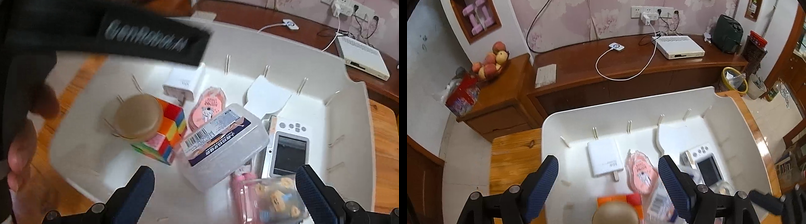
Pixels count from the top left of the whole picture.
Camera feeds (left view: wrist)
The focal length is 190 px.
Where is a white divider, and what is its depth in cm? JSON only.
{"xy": [267, 95], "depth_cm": 24.7}
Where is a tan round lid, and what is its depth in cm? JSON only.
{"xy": [138, 115], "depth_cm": 16.6}
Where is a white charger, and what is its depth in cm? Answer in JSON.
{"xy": [181, 82], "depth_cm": 24.5}
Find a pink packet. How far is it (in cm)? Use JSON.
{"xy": [207, 106], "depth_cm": 23.8}
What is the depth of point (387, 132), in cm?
25.0
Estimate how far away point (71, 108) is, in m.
0.15
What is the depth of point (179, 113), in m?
0.19
